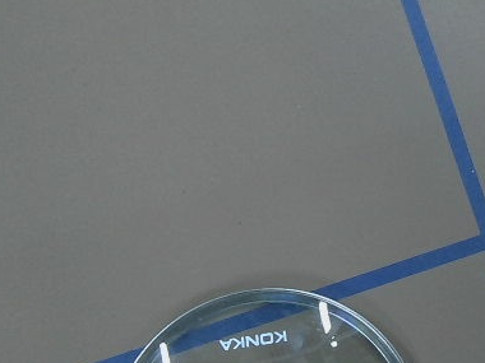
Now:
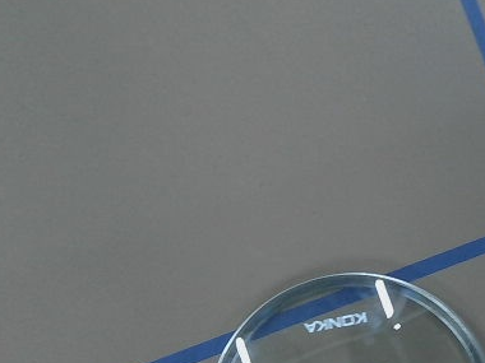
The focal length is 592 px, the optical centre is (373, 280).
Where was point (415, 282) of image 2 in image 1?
[342, 300]
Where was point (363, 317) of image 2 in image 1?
[283, 336]
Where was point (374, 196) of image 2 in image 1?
[302, 208]
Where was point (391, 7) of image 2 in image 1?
[328, 11]
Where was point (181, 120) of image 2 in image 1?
[98, 118]
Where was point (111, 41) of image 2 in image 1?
[26, 31]
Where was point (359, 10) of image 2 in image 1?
[294, 13]
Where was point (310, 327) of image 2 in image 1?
[226, 345]
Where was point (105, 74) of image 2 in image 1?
[17, 66]
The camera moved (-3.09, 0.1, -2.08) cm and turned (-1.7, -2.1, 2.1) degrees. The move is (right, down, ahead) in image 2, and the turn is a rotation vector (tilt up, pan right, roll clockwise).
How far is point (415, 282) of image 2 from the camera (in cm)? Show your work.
Same point in image 1: (342, 300)
Lens distortion: small
Corrected for the turn = (342, 300) rotated by (1.7, 2.1, -2.1) degrees = (364, 283)
Disparity in x = 364 - 415 = -51 px
Pixels from centre = 364 - 373 = -9 px
Depth = (focal length * move right - pixels from centre * move ahead) / disparity = (592 * (-3.09) - (-9) * (-2.08)) / (-51) = (-1829.28 - 18.72) / (-51) = -1848 / (-51) = 36.2 cm
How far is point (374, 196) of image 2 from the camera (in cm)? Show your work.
Same point in image 1: (302, 208)
Lens distortion: small
Corrected for the turn = (302, 208) rotated by (1.7, 2.1, -2.1) degrees = (321, 193)
Disparity in x = 321 - 374 = -53 px
Pixels from centre = 321 - 373 = -52 px
Depth = (focal length * move right - pixels from centre * move ahead) / disparity = (592 * (-3.09) - (-52) * (-2.08)) / (-53) = (-1829.28 - 108.16) / (-53) = -1937.44 / (-53) = 36.6 cm
